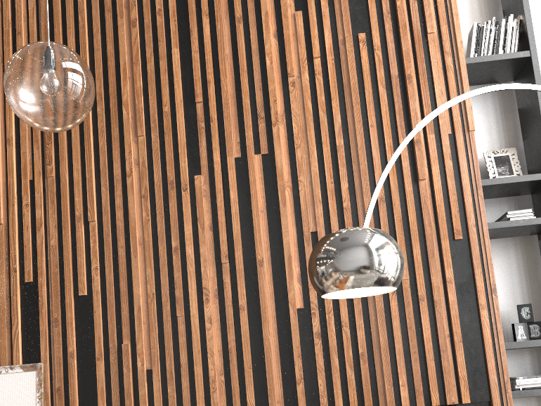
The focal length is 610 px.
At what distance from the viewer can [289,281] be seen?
3626mm

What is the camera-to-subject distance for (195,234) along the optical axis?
3.78 metres

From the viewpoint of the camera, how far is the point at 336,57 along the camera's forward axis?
4048 mm

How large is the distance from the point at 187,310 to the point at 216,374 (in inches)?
16.7

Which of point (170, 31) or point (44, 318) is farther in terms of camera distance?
point (170, 31)

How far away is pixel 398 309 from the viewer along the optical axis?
141 inches

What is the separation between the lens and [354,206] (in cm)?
377

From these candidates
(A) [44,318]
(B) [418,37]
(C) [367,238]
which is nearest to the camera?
(C) [367,238]

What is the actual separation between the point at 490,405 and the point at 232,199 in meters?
1.94

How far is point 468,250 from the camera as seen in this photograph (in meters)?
3.66

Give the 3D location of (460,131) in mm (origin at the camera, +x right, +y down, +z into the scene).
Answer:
(1150, -422, 3845)

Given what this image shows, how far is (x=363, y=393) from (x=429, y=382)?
1.25 ft

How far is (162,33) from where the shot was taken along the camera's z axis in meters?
4.14

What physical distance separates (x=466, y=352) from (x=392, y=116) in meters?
1.50

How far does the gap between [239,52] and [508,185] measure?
1.90 metres

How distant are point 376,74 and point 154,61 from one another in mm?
1419

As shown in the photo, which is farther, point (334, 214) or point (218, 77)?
point (218, 77)

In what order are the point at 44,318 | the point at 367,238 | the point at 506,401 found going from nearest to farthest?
the point at 367,238, the point at 506,401, the point at 44,318

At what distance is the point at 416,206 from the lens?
3752 mm

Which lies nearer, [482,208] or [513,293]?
[482,208]

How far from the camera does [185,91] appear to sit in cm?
405

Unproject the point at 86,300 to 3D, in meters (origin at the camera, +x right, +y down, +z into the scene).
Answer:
(-1.13, 0.59, 3.71)

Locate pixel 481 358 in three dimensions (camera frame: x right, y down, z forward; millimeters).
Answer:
(1220, 895, 3478)
